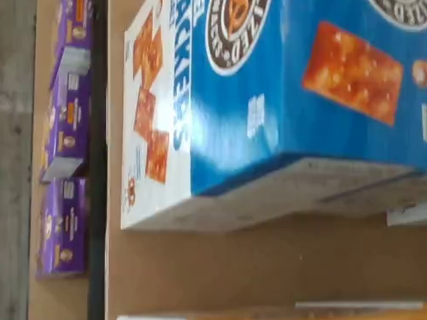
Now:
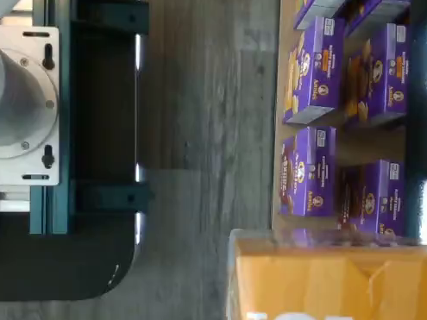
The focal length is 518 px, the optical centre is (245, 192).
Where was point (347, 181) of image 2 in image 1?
hidden
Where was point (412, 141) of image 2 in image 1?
[93, 154]
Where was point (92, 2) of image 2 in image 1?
out of view
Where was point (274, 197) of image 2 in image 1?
[31, 262]
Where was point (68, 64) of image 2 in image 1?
out of view
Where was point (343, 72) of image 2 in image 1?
hidden
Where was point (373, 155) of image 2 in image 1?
hidden
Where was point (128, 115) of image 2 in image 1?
out of view
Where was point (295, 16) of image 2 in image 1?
[50, 77]
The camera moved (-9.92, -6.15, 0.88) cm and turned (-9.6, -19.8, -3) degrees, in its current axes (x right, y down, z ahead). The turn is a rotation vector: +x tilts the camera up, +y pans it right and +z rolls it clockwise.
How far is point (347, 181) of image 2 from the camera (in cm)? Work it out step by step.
Match in image 1: hidden, so can't triangulate
Depth ≈ 95.6 cm
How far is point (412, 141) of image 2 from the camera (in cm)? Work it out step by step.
Match in image 1: (93, 154)
Lens distortion: small
Corrected for the turn = (93, 154) rotated by (9.6, 19.8, 3) degrees = (279, 64)
Disparity in x = 279 - 412 = -133 px
Pixels from centre = 279 - 245 = 34 px
Depth = (focal length * move right - pixels from centre * move ahead) / disparity = (518 * (-9.92) - 34 * 0.88) / (-133) = (-5138.56 - 29.92) / (-133) = -5168.48 / (-133) = 38.9 cm
